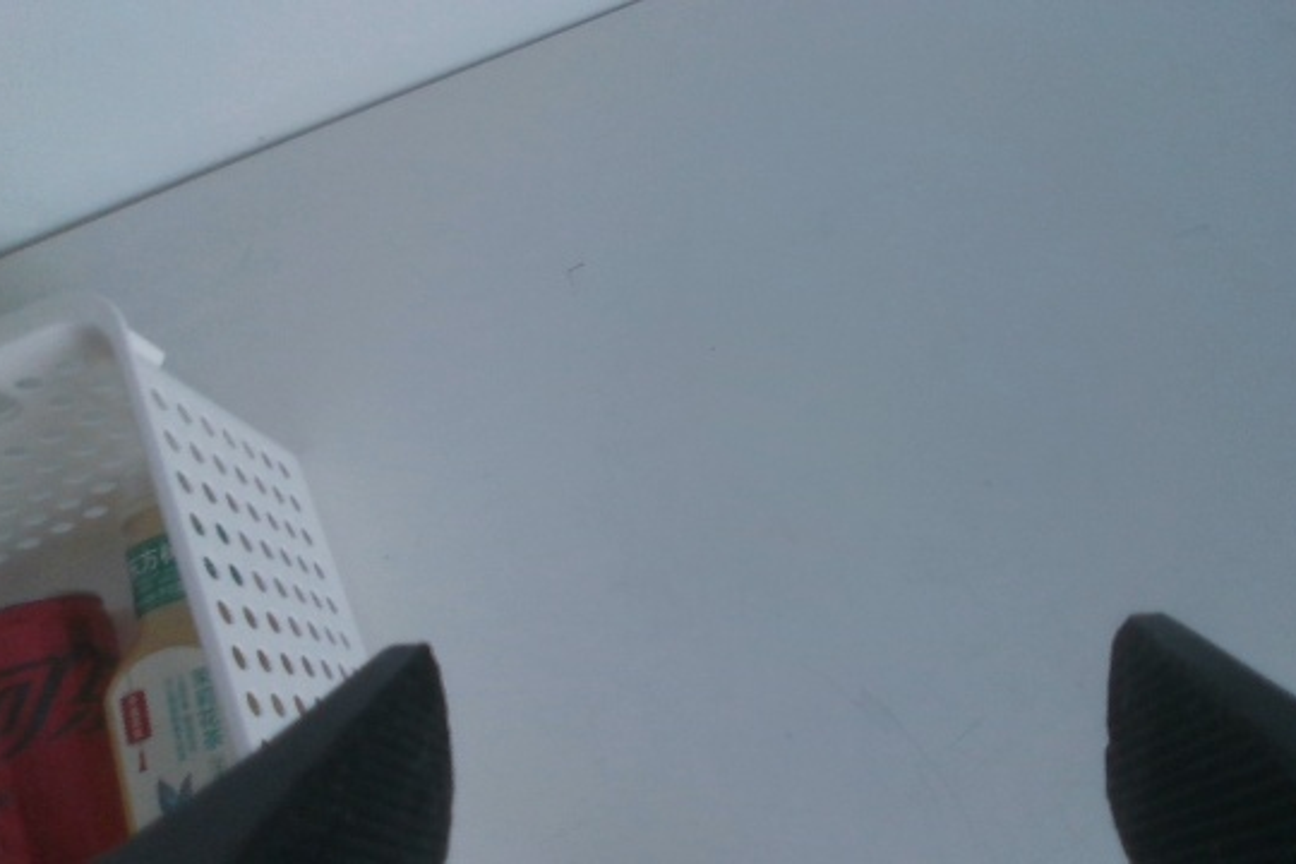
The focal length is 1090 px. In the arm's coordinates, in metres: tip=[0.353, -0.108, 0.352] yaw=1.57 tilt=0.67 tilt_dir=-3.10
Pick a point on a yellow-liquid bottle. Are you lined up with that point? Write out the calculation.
Yellow-liquid bottle: at (164, 697)
Where the gripper would land if lowered vertically: (812, 756)
Error right in the picture ~ -0.223 m
Error up in the picture ~ 0.026 m
Picture right, in the arm's axes = (cos(yaw), sin(yaw)) = (cos(1.57), sin(1.57)) = (0.001, 1.000)
Picture up, in the arm's axes = (-sin(yaw), cos(yaw)) = (-1.000, 0.001)
Move = error right * picture right + error up * picture up = -0.223 * (0.001, 1.000) + 0.026 * (-1.000, 0.001) = (-0.026, -0.223) m
New position = tip + move = (0.353, -0.108) + (-0.026, -0.223) = (0.327, -0.331) m
Distance to move = sqrt((-0.026)**2 + (-0.223)**2) = 0.225 m
Lined up (within 0.02 m)? 0.225 >= 0.02, so no
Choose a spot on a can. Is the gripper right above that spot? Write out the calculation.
Can: at (44, 735)
Where the gripper would land if lowered vertically: (812, 756)
Error right in the picture ~ -0.258 m
Error up in the picture ~ 0.014 m
Picture right, in the arm's axes = (cos(yaw), sin(yaw)) = (cos(1.57), sin(1.57)) = (0.001, 1.000)
Picture up, in the arm's axes = (-sin(yaw), cos(yaw)) = (-1.000, 0.001)
Move = error right * picture right + error up * picture up = -0.258 * (0.001, 1.000) + 0.014 * (-1.000, 0.001) = (-0.014, -0.258) m
New position = tip + move = (0.353, -0.108) + (-0.014, -0.258) = (0.339, -0.366) m
Distance to move = sqrt((-0.014)**2 + (-0.258)**2) = 0.258 m
Lined up (within 0.02 m)? 0.258 >= 0.02, so no
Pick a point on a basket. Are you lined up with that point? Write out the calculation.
Basket: at (250, 541)
Where the gripper would land if lowered vertically: (812, 756)
Error right in the picture ~ -0.178 m
Error up in the picture ~ 0.072 m
Picture right, in the arm's axes = (cos(yaw), sin(yaw)) = (cos(1.57), sin(1.57)) = (0.001, 1.000)
Picture up, in the arm's axes = (-sin(yaw), cos(yaw)) = (-1.000, 0.001)
Move = error right * picture right + error up * picture up = -0.178 * (0.001, 1.000) + 0.072 * (-1.000, 0.001) = (-0.072, -0.178) m
New position = tip + move = (0.353, -0.108) + (-0.072, -0.178) = (0.281, -0.286) m
Distance to move = sqrt((-0.072)**2 + (-0.178)**2) = 0.192 m
Lined up (within 0.02 m)? 0.192 >= 0.02, so no
